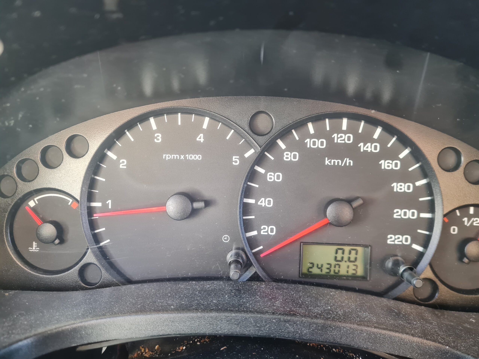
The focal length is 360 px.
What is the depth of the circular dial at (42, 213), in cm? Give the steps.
Edges: (49, 190), (49, 271)
Physical size ≈ 4.8 cm
Size in the image = 271 − 190 = 81 px
Distance from the camera = focal length × physical size ÷ size in the image = 360 × 4.8 ÷ 81 = 21.3 cm
